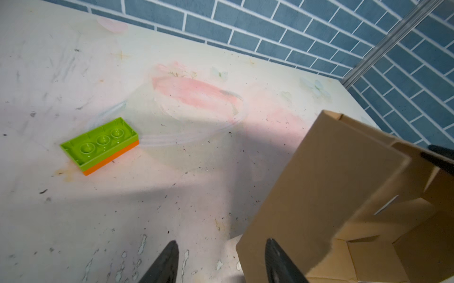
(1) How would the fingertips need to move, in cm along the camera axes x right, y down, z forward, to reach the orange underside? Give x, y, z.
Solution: -13.9, -3.4, 7.5
